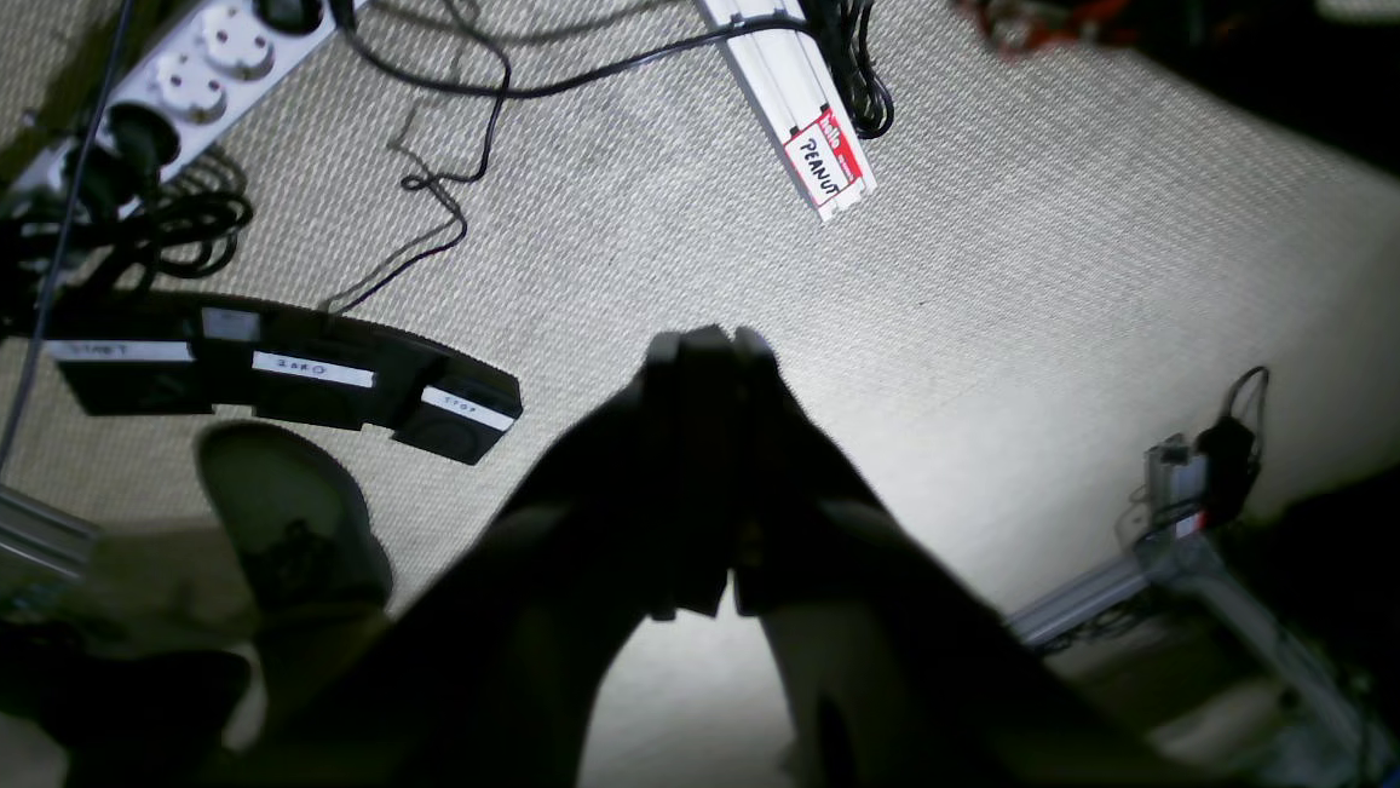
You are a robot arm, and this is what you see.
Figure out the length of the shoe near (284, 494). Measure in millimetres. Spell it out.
two hundred thirty-seven millimetres
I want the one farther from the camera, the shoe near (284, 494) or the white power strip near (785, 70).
the shoe
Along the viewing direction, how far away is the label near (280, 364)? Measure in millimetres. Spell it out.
six hundred forty-four millimetres
